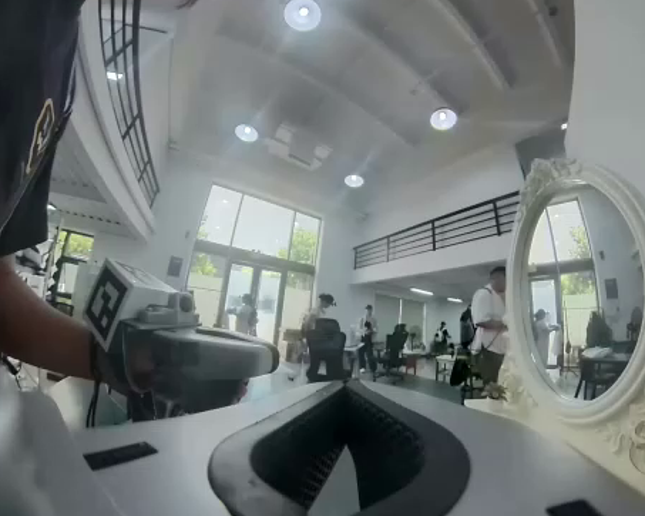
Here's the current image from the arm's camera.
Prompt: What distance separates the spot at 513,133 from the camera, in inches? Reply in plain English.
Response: Along the camera's viewing axis, the spot at 513,133 is 125.4 in out.

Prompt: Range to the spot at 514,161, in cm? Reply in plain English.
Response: Measured from the camera, the spot at 514,161 is 325.2 cm away.

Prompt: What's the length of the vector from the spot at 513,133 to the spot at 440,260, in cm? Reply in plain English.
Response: Between the spot at 513,133 and the spot at 440,260, the distance is 324.4 cm.

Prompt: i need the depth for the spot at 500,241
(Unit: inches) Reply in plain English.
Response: The spot at 500,241 appears at a camera distance of 125.0 in.

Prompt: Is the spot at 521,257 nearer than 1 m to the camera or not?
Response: yes

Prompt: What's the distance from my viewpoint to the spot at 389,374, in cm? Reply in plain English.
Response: The camera is separated from the spot at 389,374 by 380.5 cm.

